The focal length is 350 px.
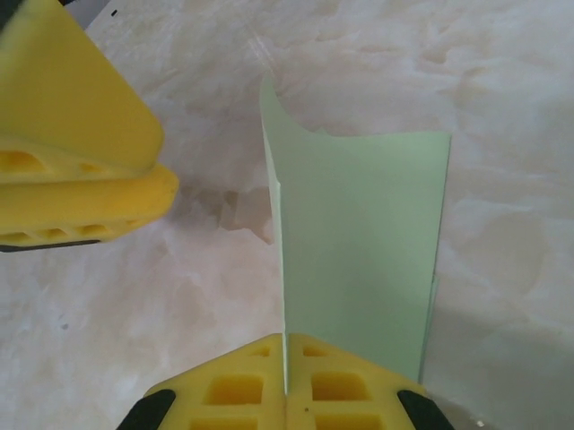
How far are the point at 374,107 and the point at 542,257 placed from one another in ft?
0.305

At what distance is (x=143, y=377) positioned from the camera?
14.9 centimetres

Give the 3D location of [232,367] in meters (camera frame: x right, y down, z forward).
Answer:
(-0.011, 0.031, 0.072)

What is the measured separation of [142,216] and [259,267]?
0.057 metres

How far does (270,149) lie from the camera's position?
17.2cm

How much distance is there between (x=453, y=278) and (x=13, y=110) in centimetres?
11.7

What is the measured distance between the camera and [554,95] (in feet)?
0.408

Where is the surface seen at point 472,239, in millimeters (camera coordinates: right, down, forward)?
(60, 7, 114)

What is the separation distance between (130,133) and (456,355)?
0.338 ft

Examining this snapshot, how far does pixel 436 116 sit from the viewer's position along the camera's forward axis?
14.4 cm

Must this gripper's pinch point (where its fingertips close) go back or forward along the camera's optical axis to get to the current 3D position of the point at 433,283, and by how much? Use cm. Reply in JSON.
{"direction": "forward", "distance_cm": 2.0}

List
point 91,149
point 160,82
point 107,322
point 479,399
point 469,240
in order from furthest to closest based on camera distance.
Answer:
point 160,82
point 107,322
point 469,240
point 479,399
point 91,149

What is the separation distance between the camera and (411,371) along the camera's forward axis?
103 mm

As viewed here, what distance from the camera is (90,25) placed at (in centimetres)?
48.9

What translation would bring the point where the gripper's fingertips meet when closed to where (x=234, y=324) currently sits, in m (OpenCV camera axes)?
(-0.022, 0.007, 0.047)

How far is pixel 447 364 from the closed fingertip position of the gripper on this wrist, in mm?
46

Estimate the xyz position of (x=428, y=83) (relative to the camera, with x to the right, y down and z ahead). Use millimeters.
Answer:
(62, -59, 154)

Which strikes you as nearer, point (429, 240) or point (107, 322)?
point (429, 240)

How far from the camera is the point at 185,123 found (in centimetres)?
23.4

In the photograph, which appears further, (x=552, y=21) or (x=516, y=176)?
(x=552, y=21)

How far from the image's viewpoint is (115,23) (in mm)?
434

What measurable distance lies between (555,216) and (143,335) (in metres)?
0.166

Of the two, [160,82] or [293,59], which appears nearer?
[293,59]

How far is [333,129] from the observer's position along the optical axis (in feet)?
0.549

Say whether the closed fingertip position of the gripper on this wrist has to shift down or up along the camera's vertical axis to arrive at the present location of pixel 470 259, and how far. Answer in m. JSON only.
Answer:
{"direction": "up", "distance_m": 0.022}

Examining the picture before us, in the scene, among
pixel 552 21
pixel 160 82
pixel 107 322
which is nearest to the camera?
pixel 552 21

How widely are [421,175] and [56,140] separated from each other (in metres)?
0.116
